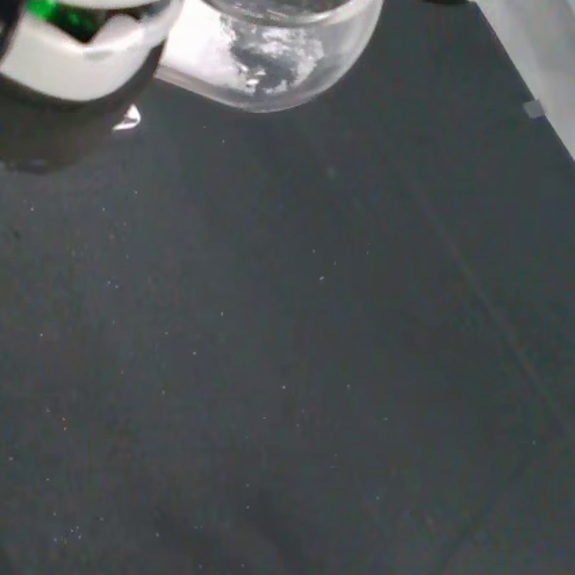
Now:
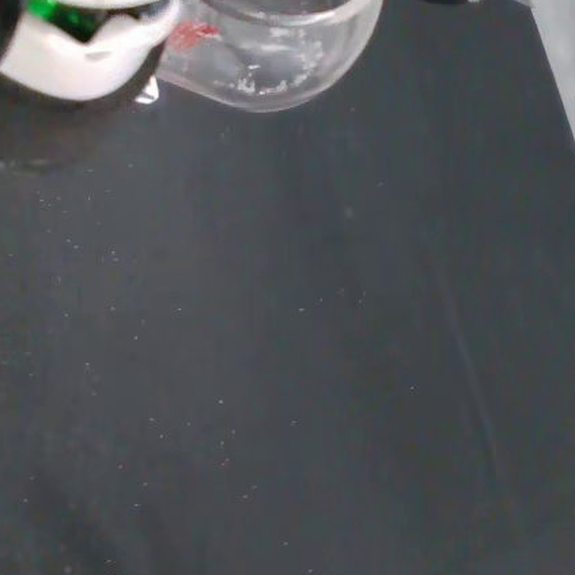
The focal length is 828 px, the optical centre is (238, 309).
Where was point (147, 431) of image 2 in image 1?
[233, 435]
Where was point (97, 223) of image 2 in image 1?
[126, 256]
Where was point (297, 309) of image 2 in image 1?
[317, 277]
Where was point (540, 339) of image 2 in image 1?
[522, 232]
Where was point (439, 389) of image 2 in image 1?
[456, 309]
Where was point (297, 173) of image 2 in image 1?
[276, 146]
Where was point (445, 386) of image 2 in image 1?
[459, 305]
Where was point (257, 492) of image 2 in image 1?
[339, 458]
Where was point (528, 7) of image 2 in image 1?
out of view
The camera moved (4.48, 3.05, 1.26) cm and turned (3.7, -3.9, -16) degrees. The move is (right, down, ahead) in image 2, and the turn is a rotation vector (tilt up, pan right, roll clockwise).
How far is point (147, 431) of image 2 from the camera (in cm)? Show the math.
Same point in image 1: (233, 435)
Lens distortion: small
Without the rotation = (233, 435) rotated by (-3.7, 3.9, 16) degrees = (246, 491)
Parallax in x = 246 - 147 = 99 px
Pixels from centre = 246 - 238 = 8 px
Depth = (focal length × move right - pixels from centre × move ahead) / parallax = (828 × 4.48 - 8 × 1.26) / 99 = (3709.44 - 10.08) / 99 = 3699.36 / 99 = 37.4 cm
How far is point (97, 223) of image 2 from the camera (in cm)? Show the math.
Same point in image 1: (126, 256)
Lens distortion: small
Without the rotation = (126, 256) rotated by (-3.7, 3.9, 16) degrees = (194, 288)
Parallax in x = 194 - 97 = 97 px
Pixels from centre = 194 - 238 = -44 px
Depth = (focal length × move right - pixels from centre × move ahead) / parallax = (828 × 4.48 - (-44) × 1.26) / 97 = (3709.44 - (-55.44)) / 97 = 3764.88 / 97 = 38.8 cm
